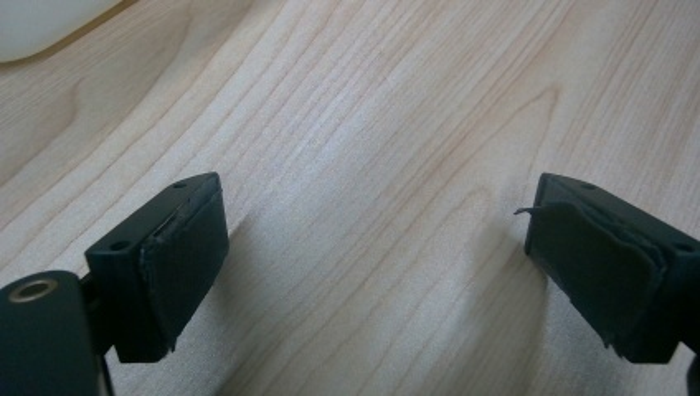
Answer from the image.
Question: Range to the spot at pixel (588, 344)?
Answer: around 8.9 cm

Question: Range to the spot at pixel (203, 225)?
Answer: around 7.8 cm

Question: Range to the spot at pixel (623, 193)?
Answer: around 10.6 cm

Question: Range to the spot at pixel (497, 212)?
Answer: around 10.4 cm

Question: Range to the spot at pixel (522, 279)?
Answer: around 9.6 cm

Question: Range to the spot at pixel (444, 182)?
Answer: around 10.7 cm

